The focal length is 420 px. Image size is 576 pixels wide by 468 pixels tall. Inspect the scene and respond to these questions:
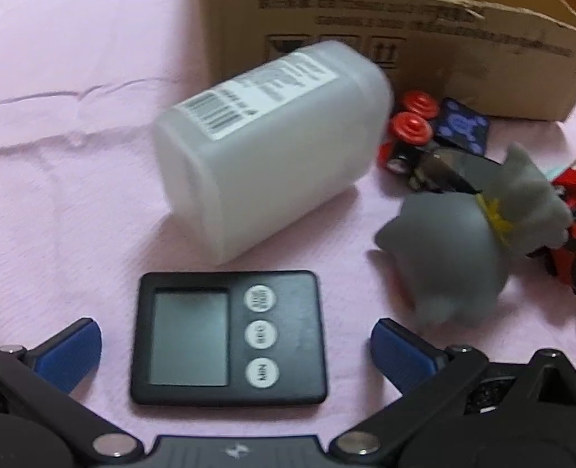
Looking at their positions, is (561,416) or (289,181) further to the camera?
(289,181)

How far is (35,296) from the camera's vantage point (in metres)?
0.15

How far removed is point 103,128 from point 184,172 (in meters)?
0.10

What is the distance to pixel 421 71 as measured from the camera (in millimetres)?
197

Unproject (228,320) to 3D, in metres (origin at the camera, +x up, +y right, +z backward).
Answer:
(-0.031, -0.021, -0.146)

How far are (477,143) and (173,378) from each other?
6.68 inches

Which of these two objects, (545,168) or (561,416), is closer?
(561,416)

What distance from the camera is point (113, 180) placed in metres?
0.18

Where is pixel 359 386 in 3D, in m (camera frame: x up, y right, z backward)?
(-0.056, 0.027, -0.144)

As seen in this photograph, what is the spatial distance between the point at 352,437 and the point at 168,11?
307 mm

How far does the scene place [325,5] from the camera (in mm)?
159

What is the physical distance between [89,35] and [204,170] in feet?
0.71

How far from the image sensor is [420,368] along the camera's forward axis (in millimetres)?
109

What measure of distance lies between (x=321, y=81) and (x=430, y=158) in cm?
5.8

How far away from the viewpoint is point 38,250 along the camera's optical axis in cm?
15.7

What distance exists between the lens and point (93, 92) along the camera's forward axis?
0.21 m

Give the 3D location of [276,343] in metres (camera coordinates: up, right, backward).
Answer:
(-0.039, -0.004, -0.143)

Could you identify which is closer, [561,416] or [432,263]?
[561,416]

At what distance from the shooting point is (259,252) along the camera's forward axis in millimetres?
169

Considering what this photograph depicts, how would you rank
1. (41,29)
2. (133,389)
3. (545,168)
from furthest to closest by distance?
(41,29) > (545,168) > (133,389)

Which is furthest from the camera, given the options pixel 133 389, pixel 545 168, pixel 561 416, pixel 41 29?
pixel 41 29

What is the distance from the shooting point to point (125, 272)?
158 mm

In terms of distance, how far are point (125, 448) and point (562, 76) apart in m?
0.28
